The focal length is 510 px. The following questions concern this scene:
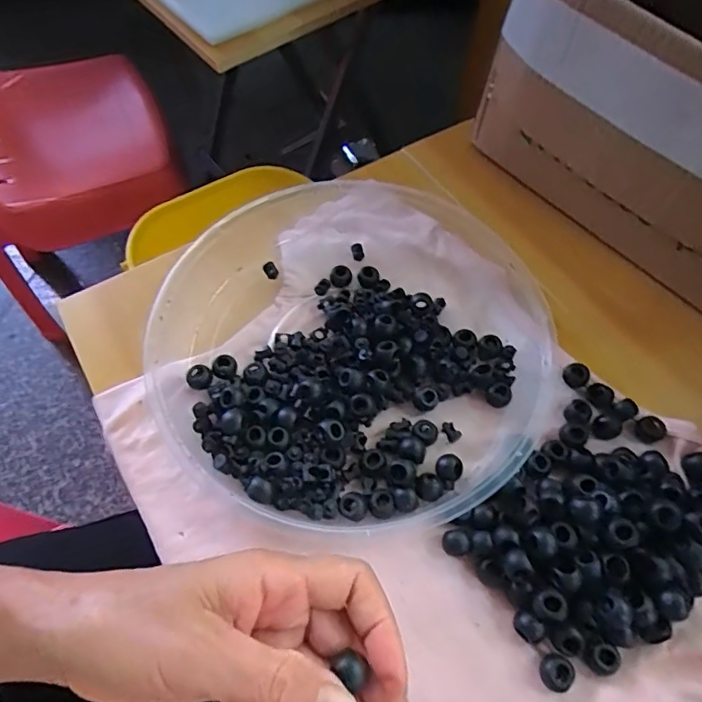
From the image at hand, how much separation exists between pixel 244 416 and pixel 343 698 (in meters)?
0.151

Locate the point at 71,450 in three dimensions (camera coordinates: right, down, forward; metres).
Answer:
(-0.457, 0.162, 0.833)

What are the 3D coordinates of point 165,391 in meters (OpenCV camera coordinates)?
(-0.116, 0.026, 0.319)

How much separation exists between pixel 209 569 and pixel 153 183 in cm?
63.6

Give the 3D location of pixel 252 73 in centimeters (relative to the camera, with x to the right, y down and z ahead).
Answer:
(-19.0, -53.5, 98.3)

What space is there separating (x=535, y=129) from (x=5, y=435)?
90.0 centimetres

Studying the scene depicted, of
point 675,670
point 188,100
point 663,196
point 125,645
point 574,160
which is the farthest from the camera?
point 188,100

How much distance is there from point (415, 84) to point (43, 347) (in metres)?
0.793

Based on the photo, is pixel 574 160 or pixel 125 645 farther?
pixel 574 160

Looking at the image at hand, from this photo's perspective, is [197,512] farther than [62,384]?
No

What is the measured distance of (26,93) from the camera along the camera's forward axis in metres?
0.781

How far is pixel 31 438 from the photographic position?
84.4cm

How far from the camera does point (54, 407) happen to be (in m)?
0.866

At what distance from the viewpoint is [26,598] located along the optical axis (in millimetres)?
204

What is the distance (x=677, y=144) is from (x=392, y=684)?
12.13 inches

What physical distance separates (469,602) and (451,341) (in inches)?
5.96

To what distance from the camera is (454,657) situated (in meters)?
0.250

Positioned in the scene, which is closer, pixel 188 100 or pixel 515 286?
pixel 515 286

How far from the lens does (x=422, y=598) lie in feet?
0.867

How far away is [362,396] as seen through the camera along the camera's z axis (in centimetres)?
29.9

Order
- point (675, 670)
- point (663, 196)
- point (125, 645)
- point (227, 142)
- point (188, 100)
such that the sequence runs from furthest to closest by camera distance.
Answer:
point (227, 142), point (188, 100), point (663, 196), point (675, 670), point (125, 645)

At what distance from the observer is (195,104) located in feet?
3.391

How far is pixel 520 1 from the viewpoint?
1.081 feet
